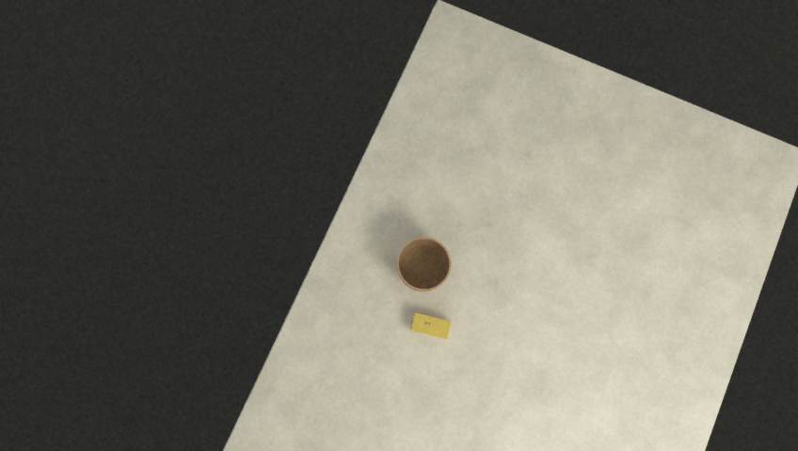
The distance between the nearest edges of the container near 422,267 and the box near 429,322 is 2.9 centimeters.
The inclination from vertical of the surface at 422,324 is 90°.
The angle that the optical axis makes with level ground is 81°.
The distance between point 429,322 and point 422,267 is 8.0 centimeters.
